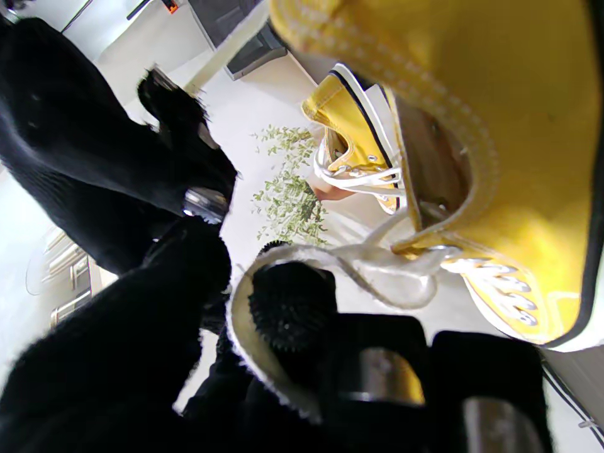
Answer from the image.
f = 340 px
- How far does the camera sit from pixel (197,192)?
- 5.9 inches.
- Quick check: how far is pixel (129,180) from pixel (213,169)?
- 1.4 inches.
- Roughly how far is pixel (79,73) from pixel (27,89) in the actual scene?
- 0.9 inches.
